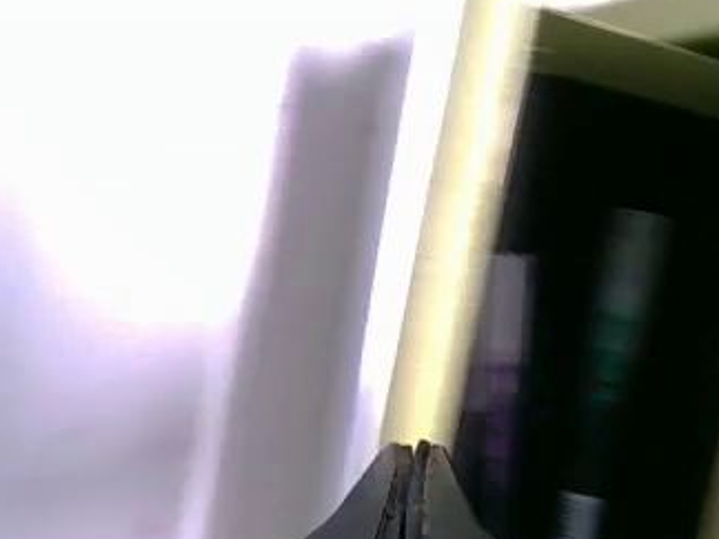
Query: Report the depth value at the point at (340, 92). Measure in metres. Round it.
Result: The camera is 0.24 metres from the point at (340, 92).
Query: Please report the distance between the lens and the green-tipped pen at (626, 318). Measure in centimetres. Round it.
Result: Depth: 24 centimetres.
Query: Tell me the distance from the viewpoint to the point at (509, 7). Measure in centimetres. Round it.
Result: It's 17 centimetres away.
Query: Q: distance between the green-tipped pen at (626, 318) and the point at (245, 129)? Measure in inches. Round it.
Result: The distance is about 5 inches.
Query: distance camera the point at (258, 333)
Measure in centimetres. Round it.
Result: Approximately 24 centimetres.
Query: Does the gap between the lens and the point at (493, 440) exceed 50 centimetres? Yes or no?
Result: No.
